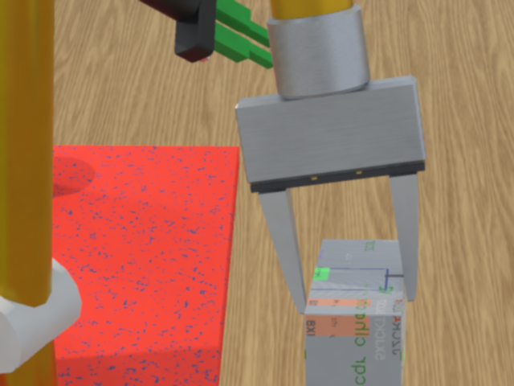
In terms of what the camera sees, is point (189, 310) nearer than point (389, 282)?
No

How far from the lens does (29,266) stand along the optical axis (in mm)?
1430

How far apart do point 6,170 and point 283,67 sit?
0.991ft

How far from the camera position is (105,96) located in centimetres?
424.8

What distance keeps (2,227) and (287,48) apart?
1.163 ft

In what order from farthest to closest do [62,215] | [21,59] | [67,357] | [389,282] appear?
[62,215] → [67,357] → [21,59] → [389,282]

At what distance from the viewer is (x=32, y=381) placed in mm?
1499

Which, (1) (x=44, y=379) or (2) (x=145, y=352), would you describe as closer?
(1) (x=44, y=379)

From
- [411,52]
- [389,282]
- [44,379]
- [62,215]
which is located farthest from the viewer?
[411,52]

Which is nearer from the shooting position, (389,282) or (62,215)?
(389,282)

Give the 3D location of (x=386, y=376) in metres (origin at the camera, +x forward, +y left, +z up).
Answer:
(1.161, -0.093, -0.131)

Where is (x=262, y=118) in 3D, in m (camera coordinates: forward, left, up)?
(1.212, -0.004, 0.055)

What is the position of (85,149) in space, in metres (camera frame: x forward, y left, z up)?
(2.124, 0.224, 0.057)

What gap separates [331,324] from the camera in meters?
1.16

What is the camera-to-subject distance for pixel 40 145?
1366 millimetres

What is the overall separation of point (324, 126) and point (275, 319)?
2191mm

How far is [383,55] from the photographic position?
4.44 meters

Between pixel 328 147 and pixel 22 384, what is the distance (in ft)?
1.46

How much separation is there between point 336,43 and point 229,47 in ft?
2.16

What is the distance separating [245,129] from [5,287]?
0.34m

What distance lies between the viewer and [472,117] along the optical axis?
4123mm

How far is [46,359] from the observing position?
149.8 cm

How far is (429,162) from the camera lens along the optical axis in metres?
3.93
